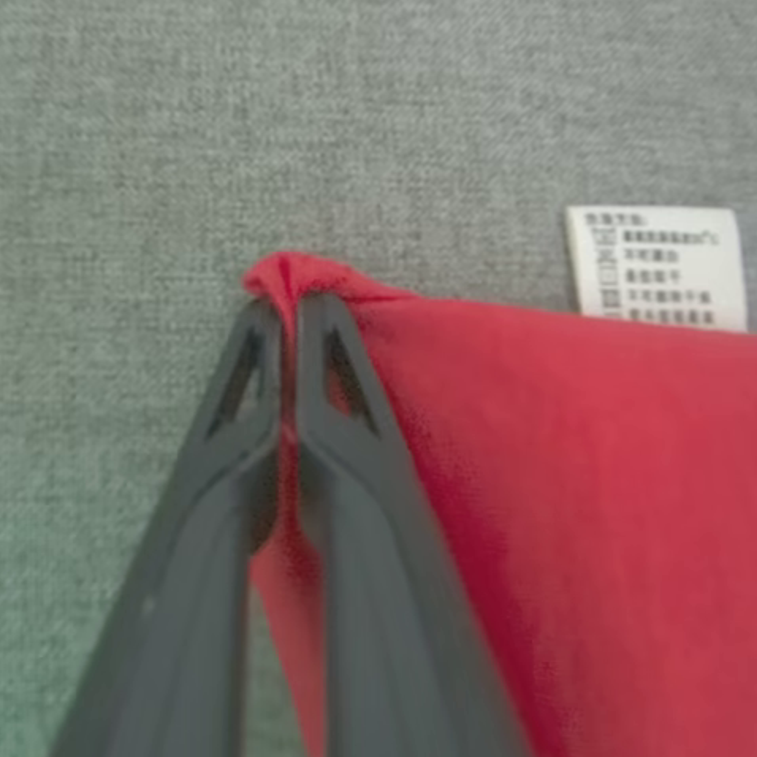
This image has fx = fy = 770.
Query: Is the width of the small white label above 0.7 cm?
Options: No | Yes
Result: Yes
